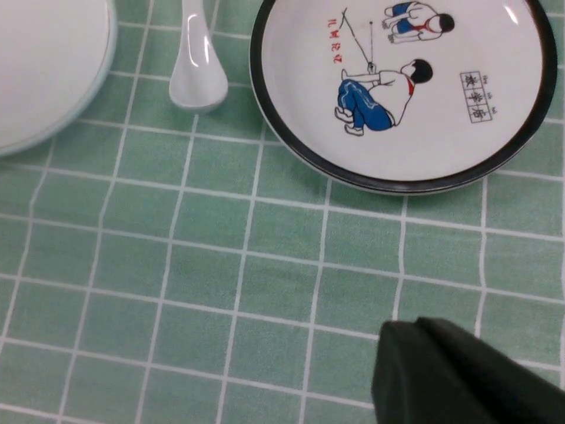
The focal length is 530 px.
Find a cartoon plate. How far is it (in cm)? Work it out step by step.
Pixel: (404, 87)
Endpoints: (256, 96), (552, 96)
Span in pixels = 552 - 256 = 296 px
Real span: about 18.2 cm
Depth = focal length * real span / span in pixels = 530 * 18.2 / 296 = 32.6 cm
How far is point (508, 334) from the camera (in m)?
0.315
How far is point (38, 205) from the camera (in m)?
0.359
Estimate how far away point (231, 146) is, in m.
0.359
